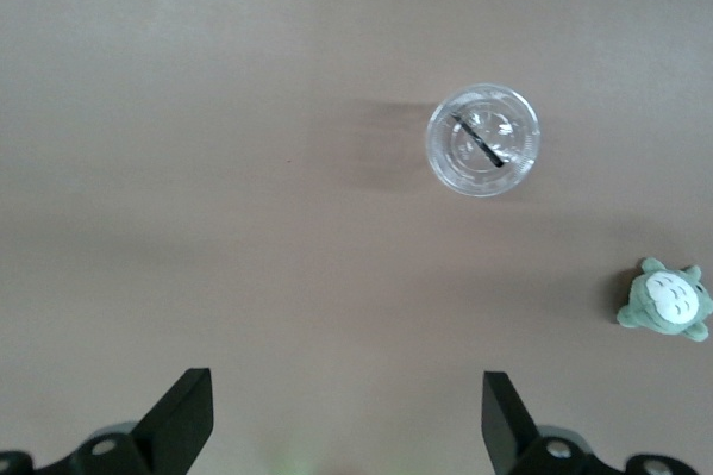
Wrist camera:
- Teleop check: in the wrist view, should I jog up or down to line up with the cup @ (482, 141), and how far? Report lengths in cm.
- 9.6 centimeters up
